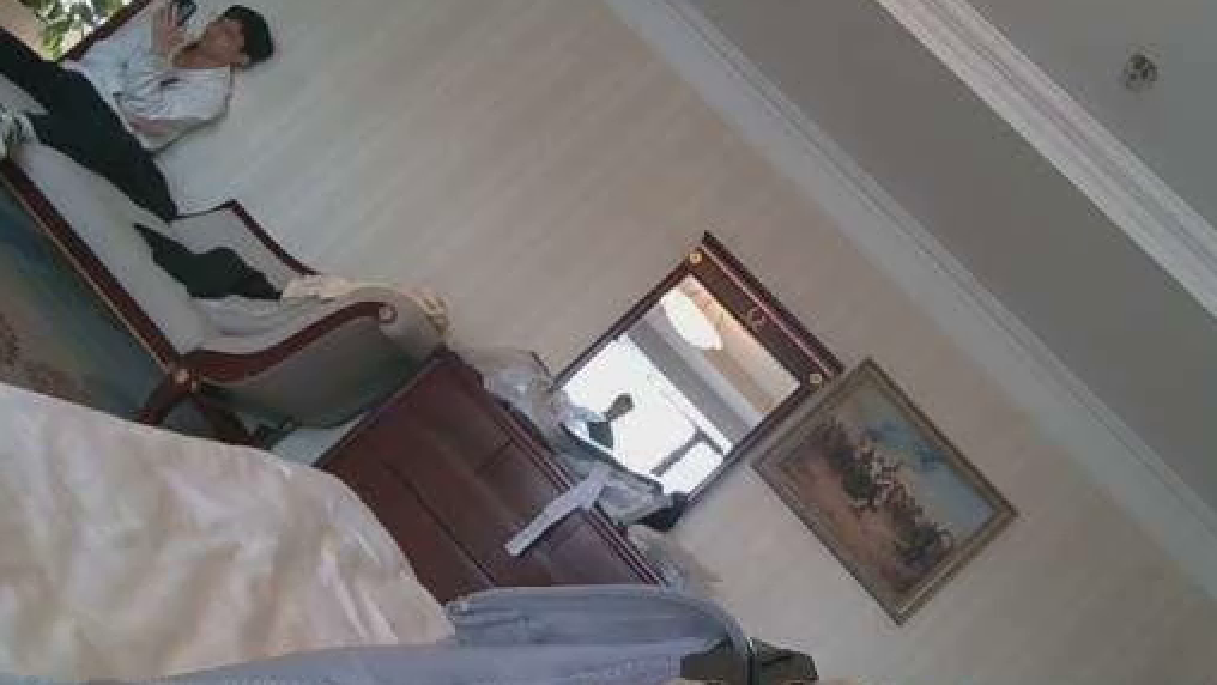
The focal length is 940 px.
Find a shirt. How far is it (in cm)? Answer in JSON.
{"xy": [125, 73], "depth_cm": 349.4}
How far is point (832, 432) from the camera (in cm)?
355.2
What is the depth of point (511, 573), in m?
3.035
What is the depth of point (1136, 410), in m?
3.355
